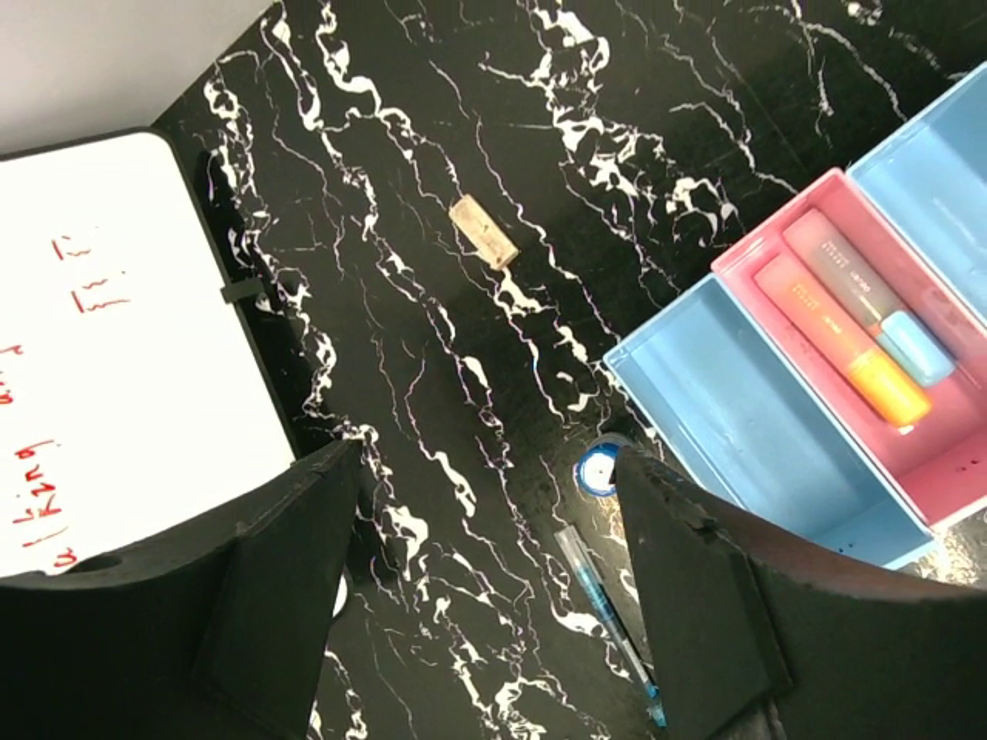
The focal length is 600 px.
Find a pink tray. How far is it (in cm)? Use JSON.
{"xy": [936, 461], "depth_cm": 33.5}
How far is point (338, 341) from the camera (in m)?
0.467
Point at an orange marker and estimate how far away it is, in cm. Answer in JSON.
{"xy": [782, 278], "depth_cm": 34.9}
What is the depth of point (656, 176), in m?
0.387
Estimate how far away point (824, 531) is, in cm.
35.9
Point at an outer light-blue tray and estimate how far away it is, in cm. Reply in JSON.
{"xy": [734, 412], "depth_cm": 37.3}
